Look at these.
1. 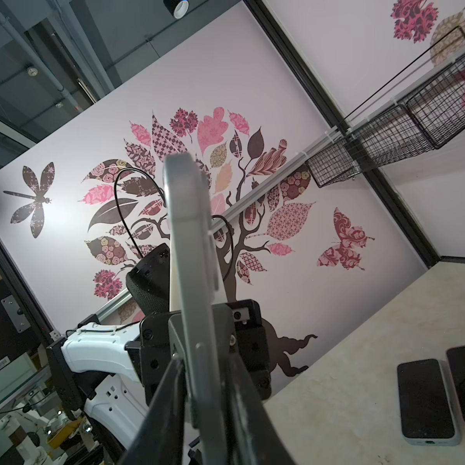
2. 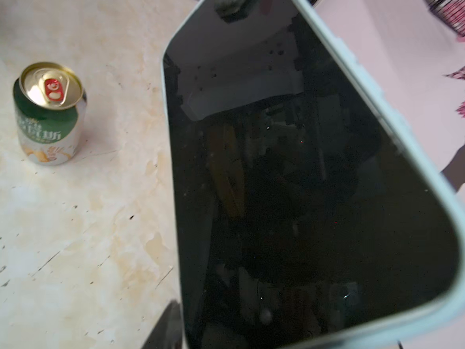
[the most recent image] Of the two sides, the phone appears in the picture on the right.
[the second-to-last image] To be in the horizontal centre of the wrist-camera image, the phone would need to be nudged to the left.
